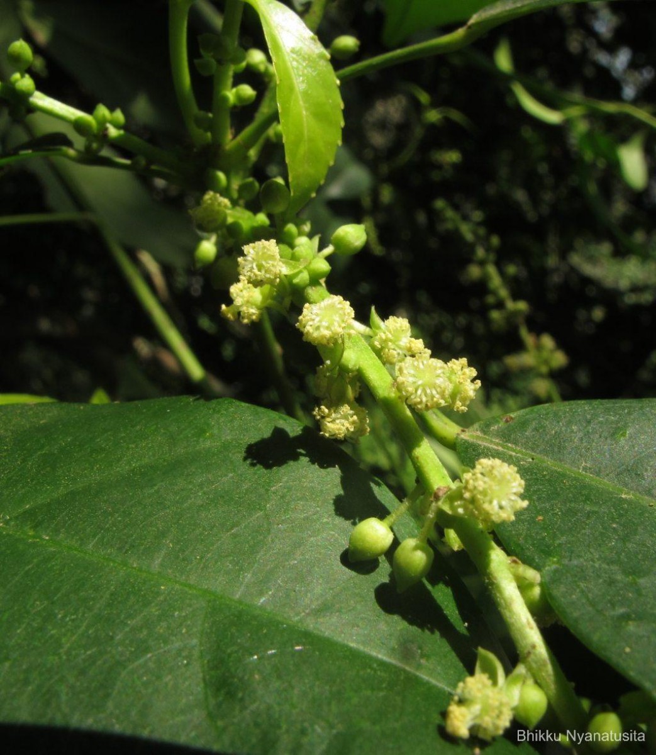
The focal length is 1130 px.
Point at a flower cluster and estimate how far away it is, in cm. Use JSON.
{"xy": [436, 382], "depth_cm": 11.1}
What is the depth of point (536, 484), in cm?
11.7
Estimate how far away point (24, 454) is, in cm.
12.5
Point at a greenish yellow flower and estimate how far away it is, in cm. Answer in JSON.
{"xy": [491, 493], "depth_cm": 10.4}
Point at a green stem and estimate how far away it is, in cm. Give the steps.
Location: (473, 540)
Endpoints: (353, 335), (579, 728)
Size in the image = √((579 − 353)² + (728 − 335)²) = 453 px
True size ≈ 4.3 cm
Distance from the camera = focal length × true size / size in the image = 1130 × 4.3 / 453 = 10.7 cm
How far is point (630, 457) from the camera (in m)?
0.118
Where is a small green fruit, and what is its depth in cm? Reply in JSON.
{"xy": [411, 562], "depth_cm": 10.4}
